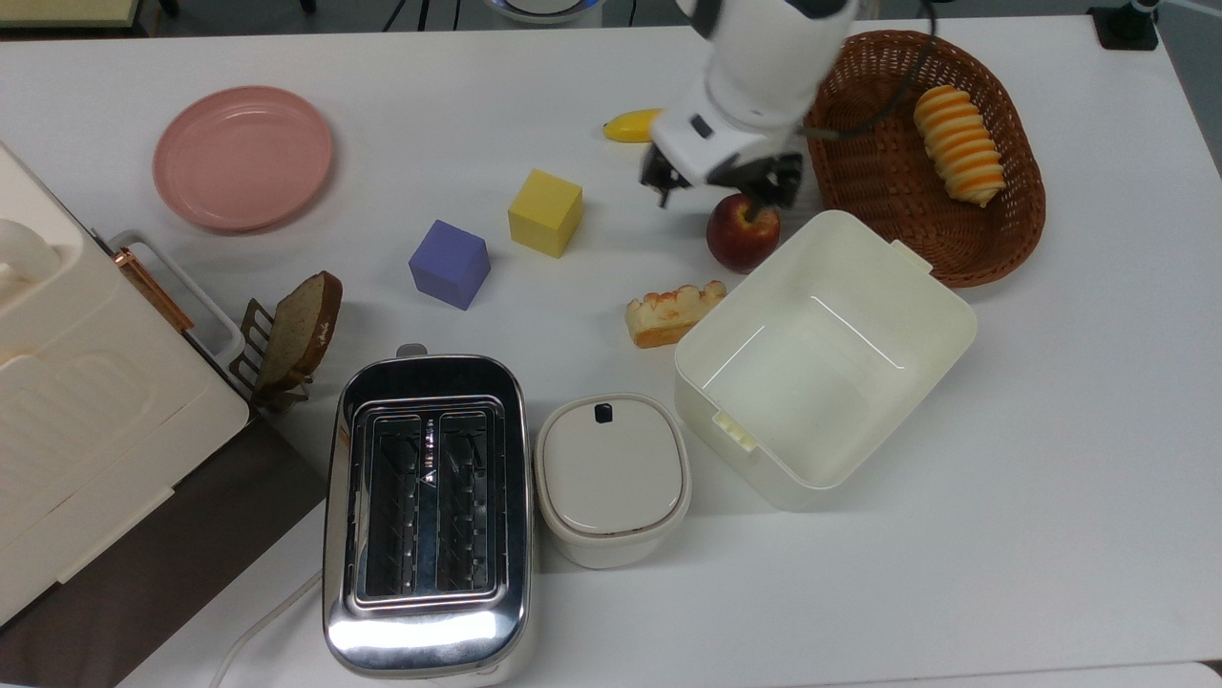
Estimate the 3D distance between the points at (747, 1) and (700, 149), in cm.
12.7
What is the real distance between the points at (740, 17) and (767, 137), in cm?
11.1
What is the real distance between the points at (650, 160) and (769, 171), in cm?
11.0
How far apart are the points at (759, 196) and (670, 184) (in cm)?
8.6
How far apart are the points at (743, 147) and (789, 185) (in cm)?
14.0
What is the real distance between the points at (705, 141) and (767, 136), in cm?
4.9
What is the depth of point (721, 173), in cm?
74.9
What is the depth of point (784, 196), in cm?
81.9
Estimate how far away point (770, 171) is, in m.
0.789
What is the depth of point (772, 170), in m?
0.792
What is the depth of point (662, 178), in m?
0.828
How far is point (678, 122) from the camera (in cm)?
67.7
